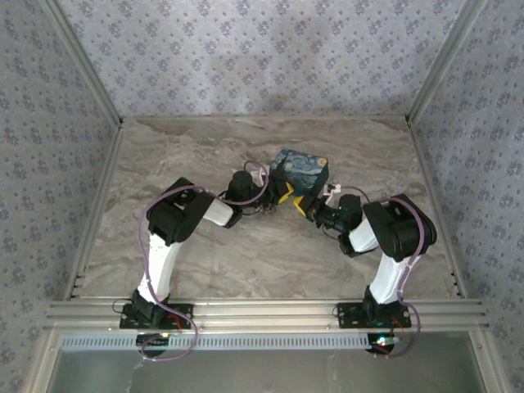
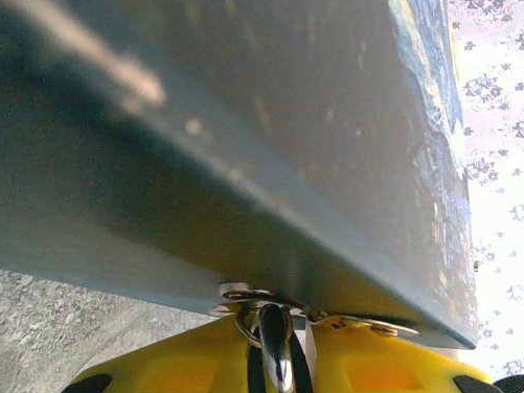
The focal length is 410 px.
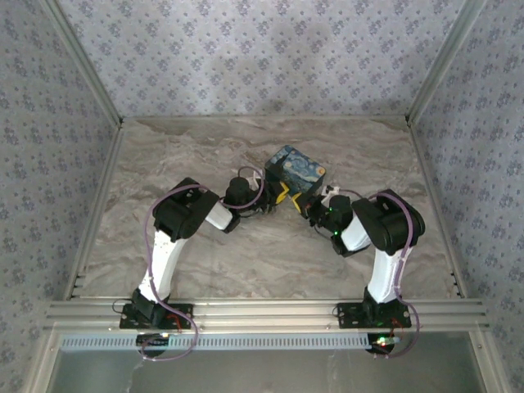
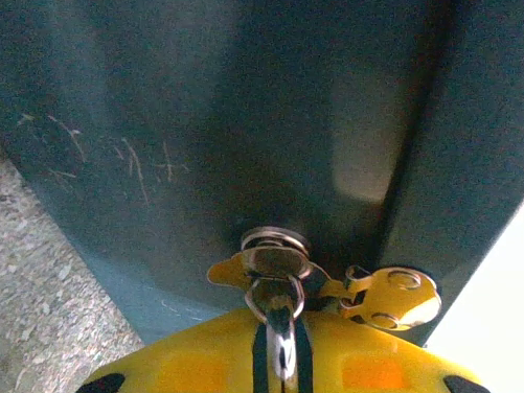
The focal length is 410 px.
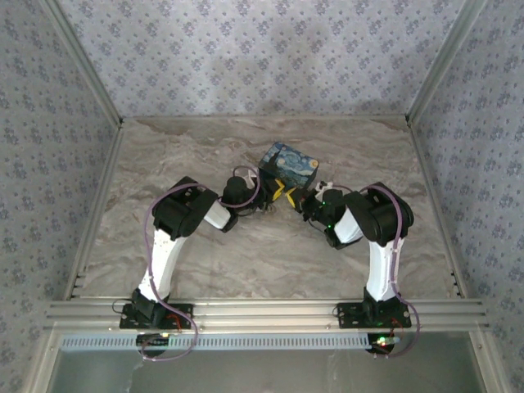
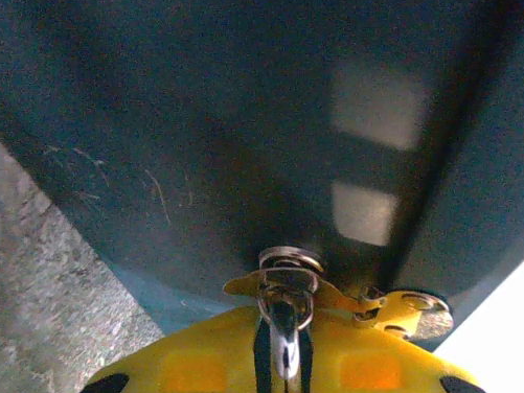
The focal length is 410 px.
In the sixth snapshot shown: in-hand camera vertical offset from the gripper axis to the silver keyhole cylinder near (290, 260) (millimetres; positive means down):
-29
